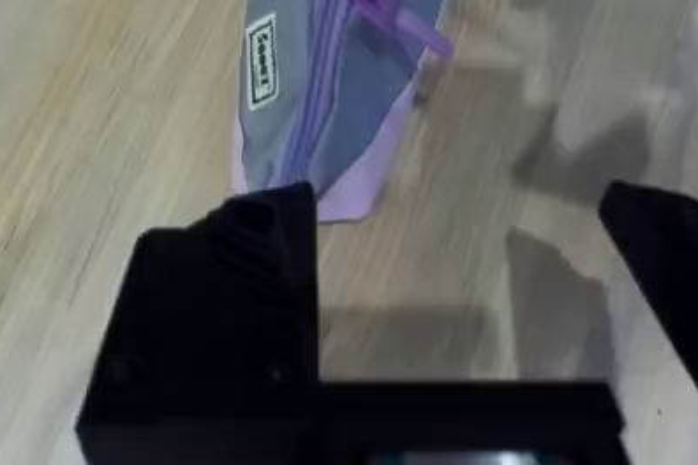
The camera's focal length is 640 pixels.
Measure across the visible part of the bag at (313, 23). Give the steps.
True size ≈ 8.7 cm
Edges: (243, 20), (437, 29)
Apparent size = √((437 − 243)² + (29 − 20)²) = 194 px
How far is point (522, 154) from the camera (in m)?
0.32
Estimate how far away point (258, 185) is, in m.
0.28
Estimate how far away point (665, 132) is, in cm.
32.6
